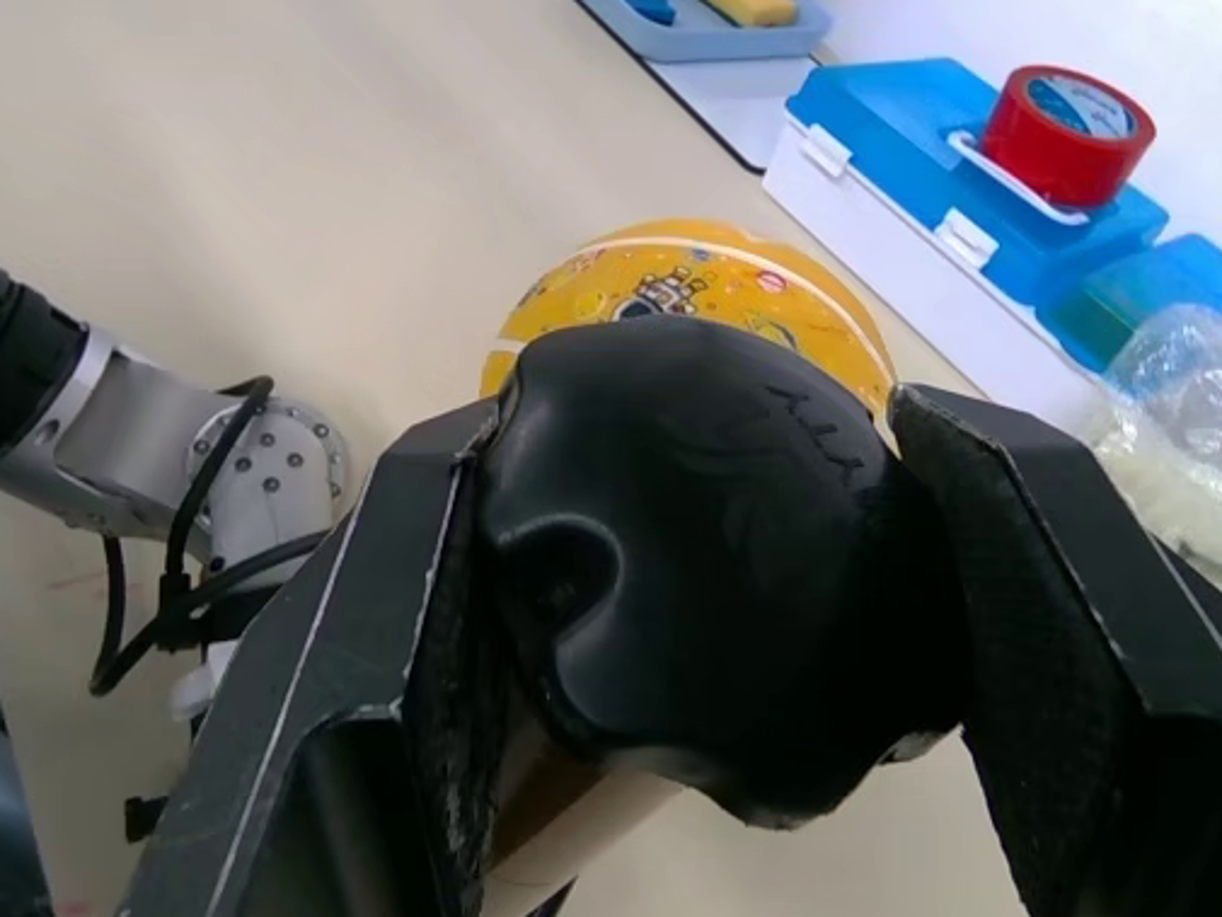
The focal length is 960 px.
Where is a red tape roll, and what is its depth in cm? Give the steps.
Pixel: (1068, 134)
Edges: (1002, 91), (1129, 176)
Size in the image = √((1129 − 1002)² + (176 − 91)²) = 153 px
Physical size ≈ 9.3 cm
Depth = focal length × physical size ÷ size in the image = 960 × 9.3 ÷ 153 = 58.4 cm
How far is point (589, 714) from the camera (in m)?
0.07
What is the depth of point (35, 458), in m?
0.29
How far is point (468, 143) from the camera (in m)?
0.63
